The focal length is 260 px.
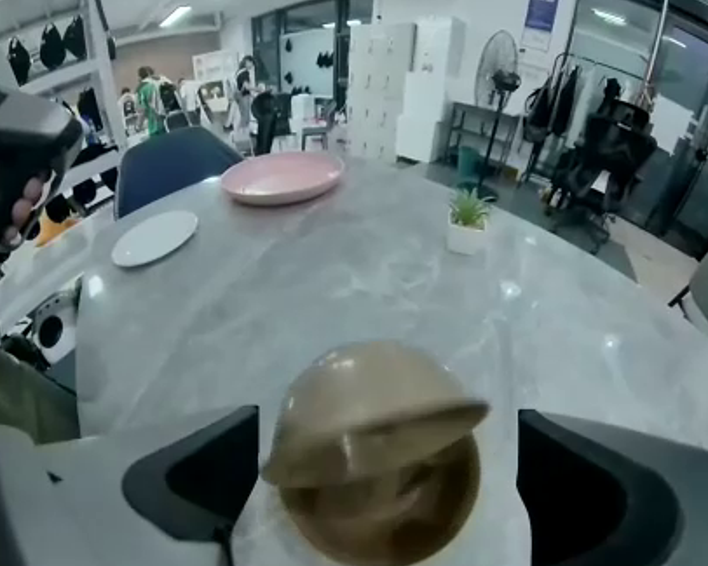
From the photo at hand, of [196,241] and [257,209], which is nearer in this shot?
[196,241]

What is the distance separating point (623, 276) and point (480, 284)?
0.298 m

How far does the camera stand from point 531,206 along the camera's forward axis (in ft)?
7.007

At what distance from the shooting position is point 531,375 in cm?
21.5

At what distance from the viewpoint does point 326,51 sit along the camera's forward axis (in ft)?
11.719

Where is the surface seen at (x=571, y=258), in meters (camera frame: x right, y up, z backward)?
(0.355, 0.042, -0.349)

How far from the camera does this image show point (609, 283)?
30.5 centimetres

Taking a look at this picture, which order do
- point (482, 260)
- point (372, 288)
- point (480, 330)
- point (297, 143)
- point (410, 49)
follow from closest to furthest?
point (480, 330)
point (372, 288)
point (482, 260)
point (410, 49)
point (297, 143)

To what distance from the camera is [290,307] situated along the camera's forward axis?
28.8 centimetres

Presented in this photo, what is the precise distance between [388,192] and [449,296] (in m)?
0.287

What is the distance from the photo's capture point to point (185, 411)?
0.200m

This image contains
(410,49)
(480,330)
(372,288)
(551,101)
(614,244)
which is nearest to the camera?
(480,330)

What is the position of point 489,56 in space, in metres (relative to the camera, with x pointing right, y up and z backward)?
(1.395, 2.487, -2.109)

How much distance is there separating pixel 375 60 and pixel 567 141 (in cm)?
239.0

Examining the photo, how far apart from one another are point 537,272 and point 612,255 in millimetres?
2267

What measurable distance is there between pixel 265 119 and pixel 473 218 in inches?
63.42

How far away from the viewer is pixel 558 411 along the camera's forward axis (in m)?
0.184

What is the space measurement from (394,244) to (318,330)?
175mm

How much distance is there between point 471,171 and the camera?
2.537 metres

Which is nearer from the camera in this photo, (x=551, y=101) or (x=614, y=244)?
(x=614, y=244)

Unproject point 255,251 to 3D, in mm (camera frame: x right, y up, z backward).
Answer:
(-139, 44, -364)

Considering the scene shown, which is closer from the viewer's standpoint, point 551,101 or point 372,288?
point 372,288

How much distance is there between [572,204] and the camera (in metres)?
2.036
